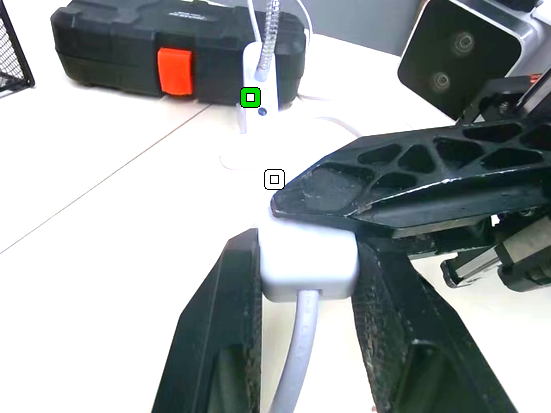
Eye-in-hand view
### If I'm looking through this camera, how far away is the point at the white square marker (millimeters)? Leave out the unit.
90

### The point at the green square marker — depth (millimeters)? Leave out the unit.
300

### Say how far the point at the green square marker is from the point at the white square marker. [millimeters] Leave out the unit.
229

